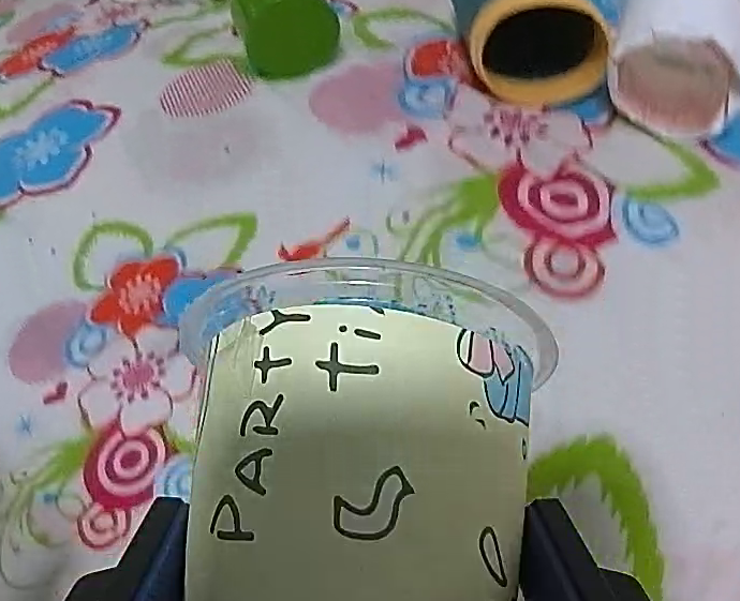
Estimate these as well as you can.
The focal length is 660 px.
Estimate the distance from the camera to the spot at pixel [64, 270]. I need it in inches. No need to be exact. Just the number.
Answer:
10
Quick one: depth of the spot at pixel [83, 38], in inches? No need to be exact. Just the number.
Answer:
16
How far back from the lens is the spot at pixel [230, 224], in inches? No need to be exact. Just the number.
Answer:
10
Guess how far the spot at pixel [325, 552] is from the lens. I need it in inches. No need to be exact. Just the number.
Answer:
3
Checking: how far is the spot at pixel [63, 242] from my camera right now, in inches? No need to be exact. Just the number.
Answer:
10
depth from camera for the spot at pixel [737, 35]
I need it in inches. No need to be exact. Just the number.
Answer:
10
Please report the distance between the lens and the spot at pixel [626, 419]. I need it in inches. No need to be exact. Just the number.
Answer:
7
